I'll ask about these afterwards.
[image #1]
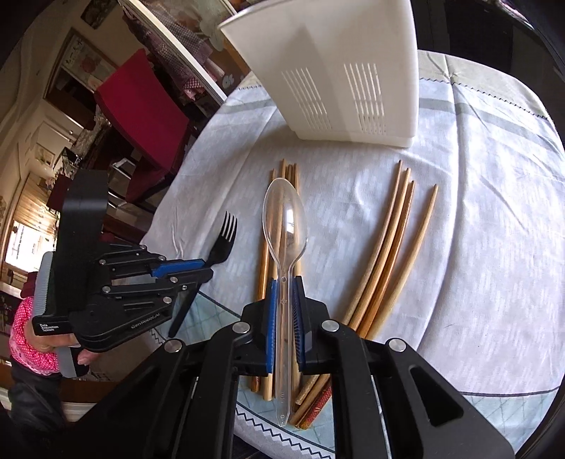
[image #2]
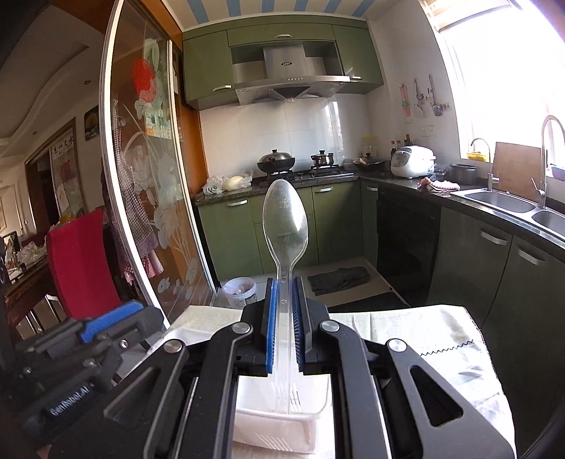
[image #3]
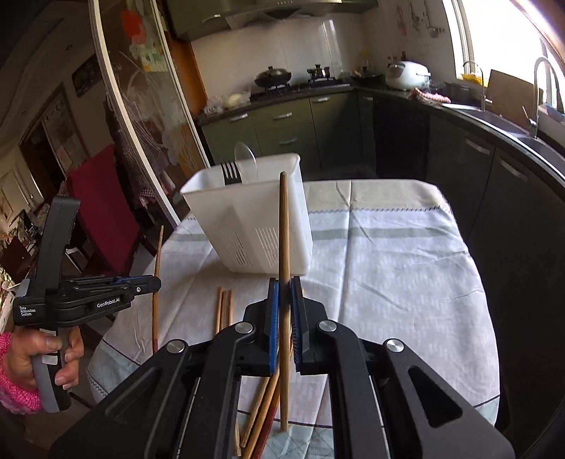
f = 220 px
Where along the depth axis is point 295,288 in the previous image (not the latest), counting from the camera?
11.0 cm

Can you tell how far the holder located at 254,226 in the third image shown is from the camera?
25.3 cm

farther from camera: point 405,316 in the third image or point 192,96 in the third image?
Point 192,96 in the third image

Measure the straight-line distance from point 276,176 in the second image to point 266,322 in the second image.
181.0 cm

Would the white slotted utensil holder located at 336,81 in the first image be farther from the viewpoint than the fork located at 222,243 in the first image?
No

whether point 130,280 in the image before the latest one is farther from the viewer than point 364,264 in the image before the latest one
No

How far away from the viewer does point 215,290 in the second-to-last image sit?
170.6 cm

